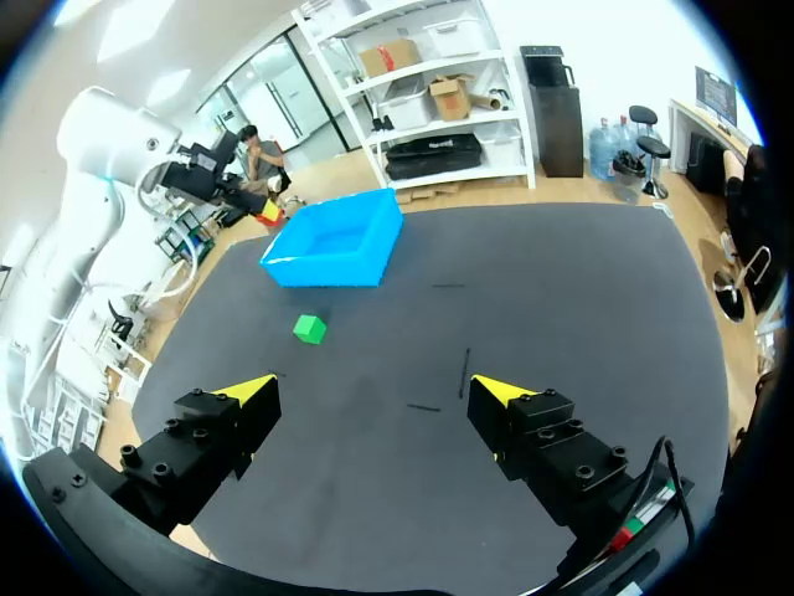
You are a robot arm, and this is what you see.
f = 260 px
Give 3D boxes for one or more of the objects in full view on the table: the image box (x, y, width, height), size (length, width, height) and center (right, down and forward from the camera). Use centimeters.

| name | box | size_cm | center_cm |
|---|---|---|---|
| green cube | [294, 314, 32, 31] | [3.4, 3.3, 2.8] | [-12.2, 4.9, 35.9] |

